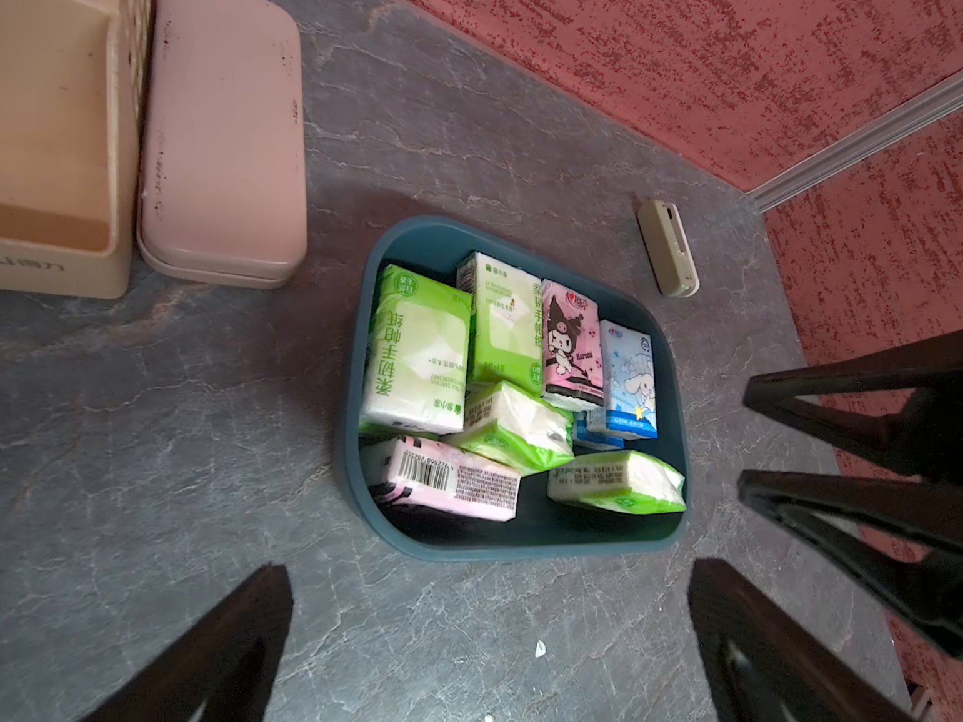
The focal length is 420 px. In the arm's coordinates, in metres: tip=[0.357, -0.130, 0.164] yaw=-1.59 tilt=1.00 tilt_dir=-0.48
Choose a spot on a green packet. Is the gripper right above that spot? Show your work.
Green packet: pixel (518, 431)
Going straight down, the gripper lands at: (318, 554)
Gap right in the image ≈ 0.070 m
Gap up in the image ≈ 0.053 m
Image right, in the arm's axes = (cos(yaw), sin(yaw)) = (cos(-1.59), sin(-1.59)) = (-0.019, -1.000)
Image up, in the arm's axes = (-sin(yaw), cos(yaw)) = (1.000, -0.019)
Move = gap right × image right + gap up × image up = 0.070 × (-0.019, -1.000) + 0.053 × (1.000, -0.019) = (0.052, -0.071) m
Target = tip + move = (0.357, -0.130) + (0.052, -0.071) = (0.409, -0.201) m
Distance to move = √(0.052² + (-0.071)²) = 0.088 m
Lined up (within 0.02 m)? 0.088 ≥ 0.02, so no
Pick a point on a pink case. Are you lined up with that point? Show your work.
Pink case: pixel (223, 210)
Going straight down, the gripper lands at: (318, 554)
Gap right in the image ≈ -0.073 m
Gap up in the image ≈ 0.145 m
Image right, in the arm's axes = (cos(yaw), sin(yaw)) = (cos(-1.59), sin(-1.59)) = (-0.019, -1.000)
Image up, in the arm's axes = (-sin(yaw), cos(yaw)) = (1.000, -0.019)
Move = gap right × image right + gap up × image up = -0.073 × (-0.019, -1.000) + 0.145 × (1.000, -0.019) = (0.146, 0.070) m
Target = tip + move = (0.357, -0.130) + (0.146, 0.070) = (0.503, -0.060) m
Distance to move = √(0.146² + 0.070²) = 0.162 m
Lined up (within 0.02 m)? 0.162 ≥ 0.02, so no
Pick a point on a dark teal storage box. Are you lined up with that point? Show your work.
Dark teal storage box: pixel (427, 244)
Going straight down, the gripper lands at: (318, 554)
Gap right in the image ≈ 0.025 m
Gap up in the image ≈ 0.152 m
Image right, in the arm's axes = (cos(yaw), sin(yaw)) = (cos(-1.59), sin(-1.59)) = (-0.019, -1.000)
Image up, in the arm's axes = (-sin(yaw), cos(yaw)) = (1.000, -0.019)
Move = gap right × image right + gap up × image up = 0.025 × (-0.019, -1.000) + 0.152 × (1.000, -0.019) = (0.152, -0.028) m
Target = tip + move = (0.357, -0.130) + (0.152, -0.028) = (0.509, -0.158) m
Distance to move = √(0.152² + (-0.028)²) = 0.155 m
Lined up (within 0.02 m)? 0.155 ≥ 0.02, so no
